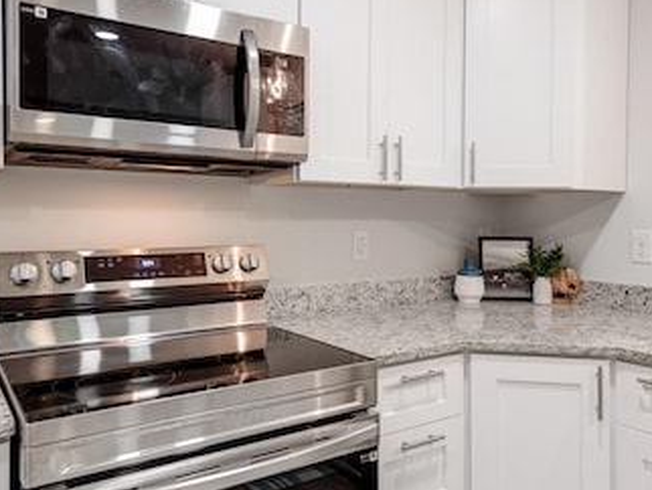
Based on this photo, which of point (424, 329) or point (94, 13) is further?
point (424, 329)

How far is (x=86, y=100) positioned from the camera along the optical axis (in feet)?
4.88

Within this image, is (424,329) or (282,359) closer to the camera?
(282,359)

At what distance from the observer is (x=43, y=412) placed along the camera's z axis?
1.22 metres

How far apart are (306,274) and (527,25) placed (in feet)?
3.87

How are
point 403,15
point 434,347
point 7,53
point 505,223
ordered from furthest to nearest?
1. point 505,223
2. point 403,15
3. point 434,347
4. point 7,53

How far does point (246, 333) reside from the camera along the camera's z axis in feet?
6.22

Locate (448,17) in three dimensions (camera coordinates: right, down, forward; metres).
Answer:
(0.44, -0.81, 2.23)

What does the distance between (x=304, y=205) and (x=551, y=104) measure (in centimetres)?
94

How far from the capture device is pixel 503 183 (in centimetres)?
225

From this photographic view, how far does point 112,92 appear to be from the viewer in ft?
4.99

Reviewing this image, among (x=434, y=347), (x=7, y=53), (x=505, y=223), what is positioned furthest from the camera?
(x=505, y=223)

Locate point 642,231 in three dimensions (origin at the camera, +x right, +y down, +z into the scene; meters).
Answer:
(1.19, -0.05, 2.31)

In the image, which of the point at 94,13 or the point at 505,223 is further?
the point at 505,223

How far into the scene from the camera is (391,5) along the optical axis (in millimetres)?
2083

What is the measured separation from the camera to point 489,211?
2802 millimetres

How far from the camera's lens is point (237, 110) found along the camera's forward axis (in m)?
1.70

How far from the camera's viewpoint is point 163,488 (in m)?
1.27

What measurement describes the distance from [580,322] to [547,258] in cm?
49

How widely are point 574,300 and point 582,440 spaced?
2.80 ft

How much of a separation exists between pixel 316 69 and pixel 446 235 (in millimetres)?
1034

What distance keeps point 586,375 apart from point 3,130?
1607mm

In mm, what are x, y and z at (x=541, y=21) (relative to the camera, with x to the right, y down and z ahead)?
(762, -788, 2186)
